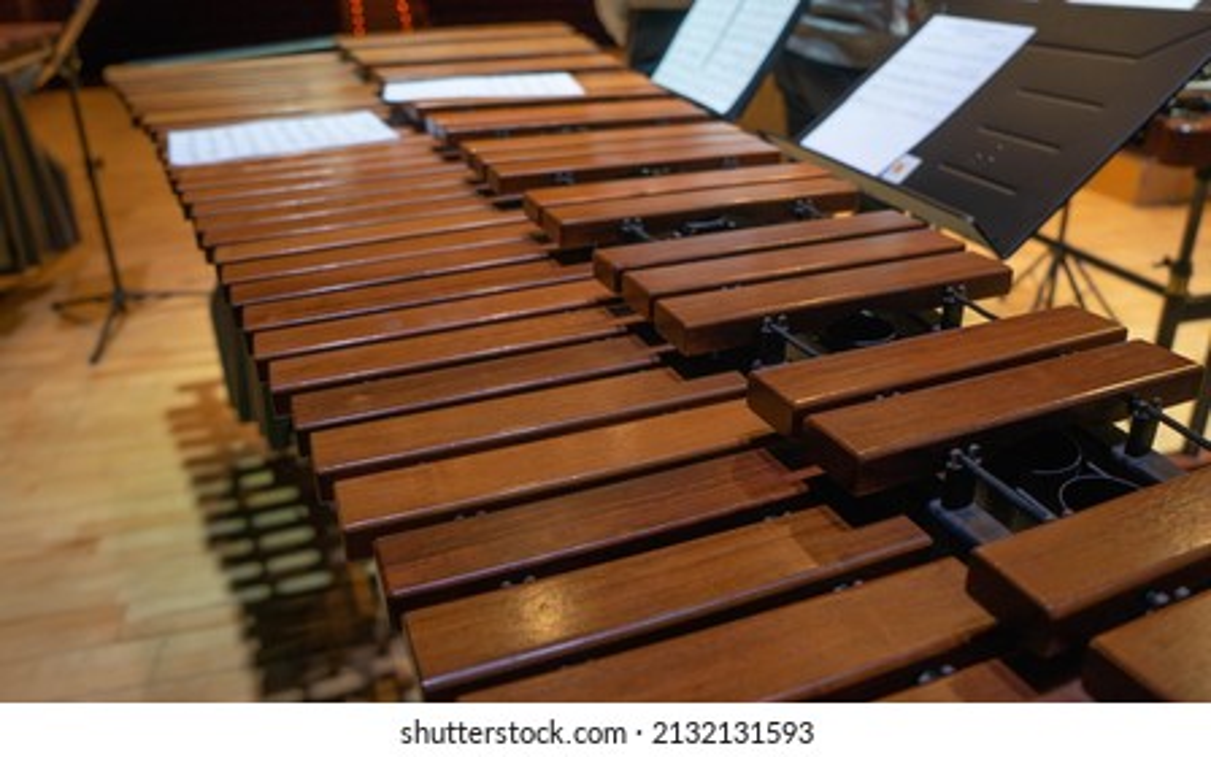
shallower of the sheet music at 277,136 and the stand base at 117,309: The sheet music.
